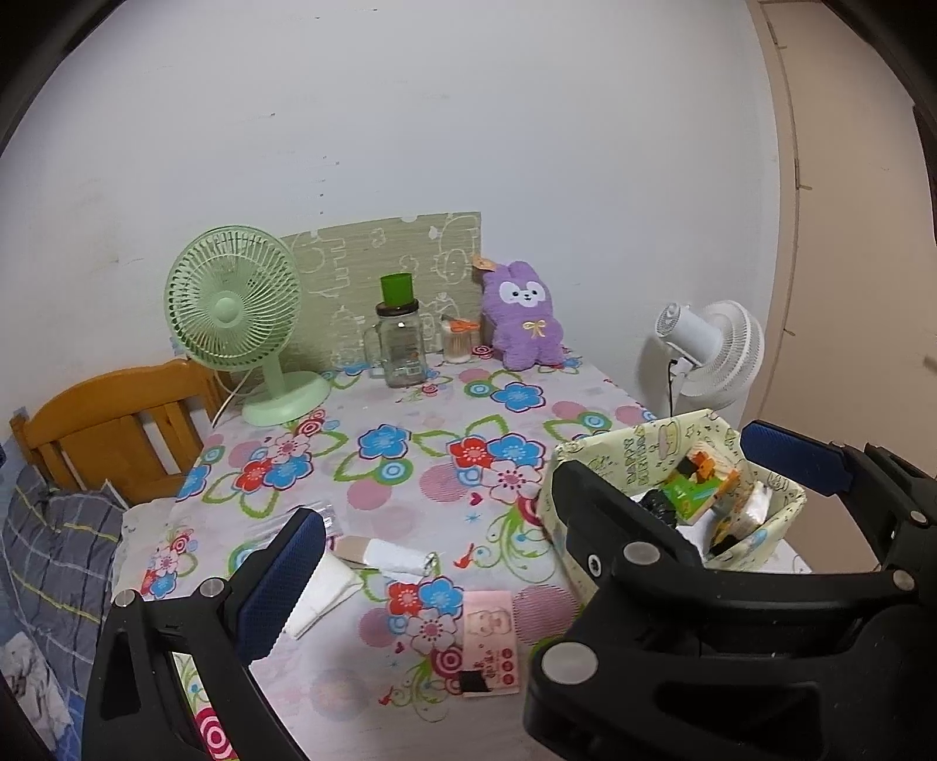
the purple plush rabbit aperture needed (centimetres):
11.7
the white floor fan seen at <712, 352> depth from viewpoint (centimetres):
70.3
